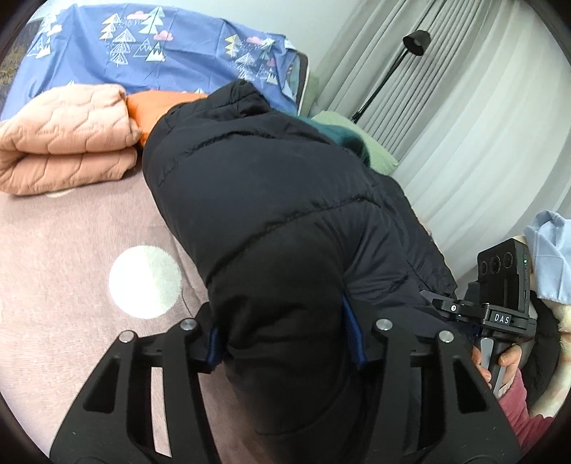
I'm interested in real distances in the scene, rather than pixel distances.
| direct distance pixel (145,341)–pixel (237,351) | 38 mm. |
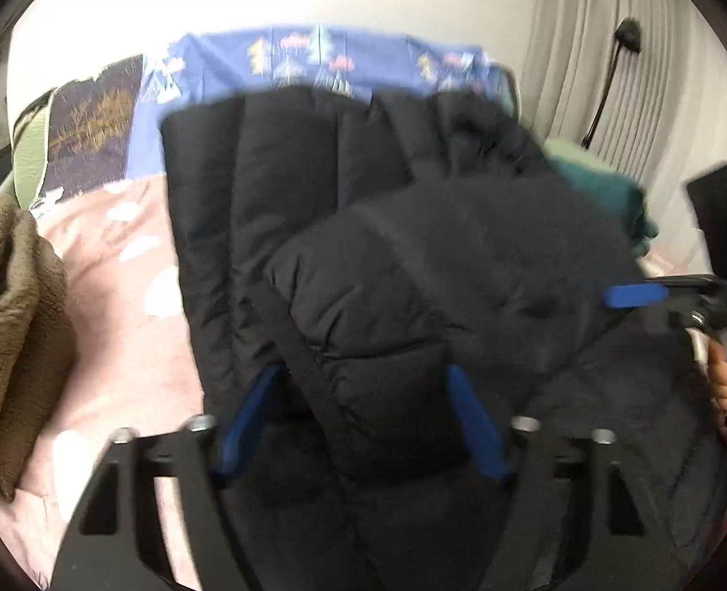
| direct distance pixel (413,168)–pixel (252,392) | 167 mm. |
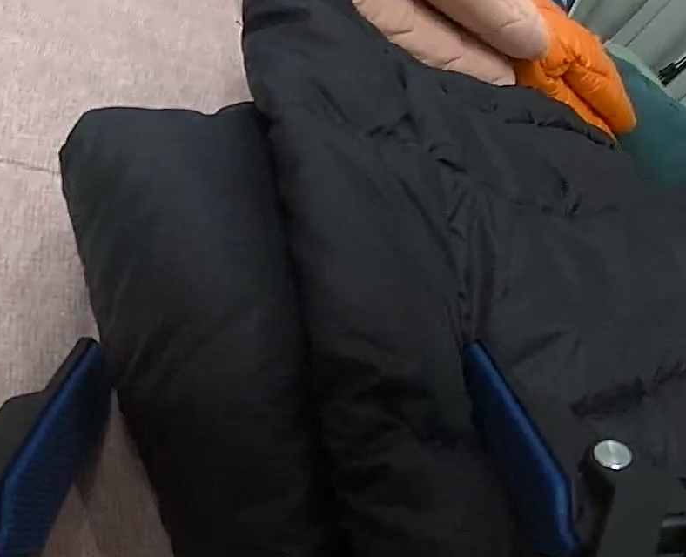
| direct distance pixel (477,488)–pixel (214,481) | 46 mm. |
